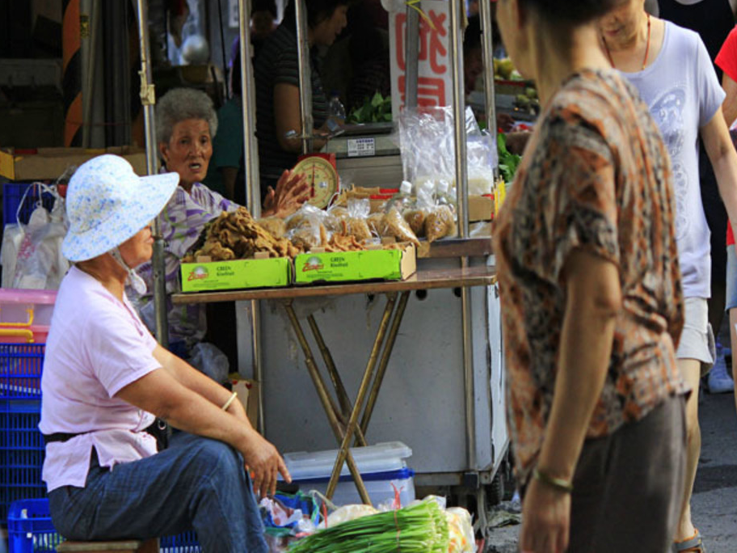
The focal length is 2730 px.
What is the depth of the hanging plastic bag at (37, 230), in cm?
1003.1
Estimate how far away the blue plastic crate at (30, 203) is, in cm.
1032.0
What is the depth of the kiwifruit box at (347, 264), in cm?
871.9
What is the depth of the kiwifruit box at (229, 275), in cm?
874.2
